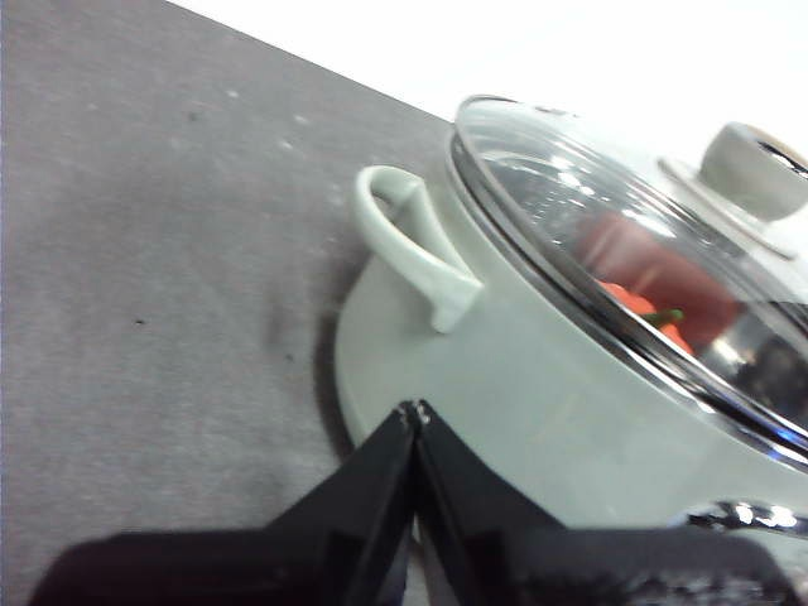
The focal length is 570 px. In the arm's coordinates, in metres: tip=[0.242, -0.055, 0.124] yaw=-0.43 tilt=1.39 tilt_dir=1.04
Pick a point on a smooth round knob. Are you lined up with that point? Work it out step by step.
Smooth round knob: at (755, 172)
Going straight down, the gripper lands: below the picture
Offset right in the picture ≈ 0.111 m
Offset up in the picture ≈ 0.116 m
Picture right, in the arm's axes = (cos(yaw), sin(yaw)) = (cos(-0.43), sin(-0.43)) = (0.909, -0.417)
Picture up, in the arm's axes = (-sin(yaw), cos(yaw)) = (0.417, 0.909)
Move = offset right × picture right + offset up × picture up = 0.111 × (0.909, -0.417) + 0.116 × (0.417, 0.909) = (0.149, 0.059) m
Goal = tip + move = (0.242, -0.055) + (0.149, 0.059) = (0.391, 0.004) m
Distance to move = √(0.149² + 0.059²) = 0.160 m
Lined up (within 0.02 m)? 0.160 ≥ 0.02, so no
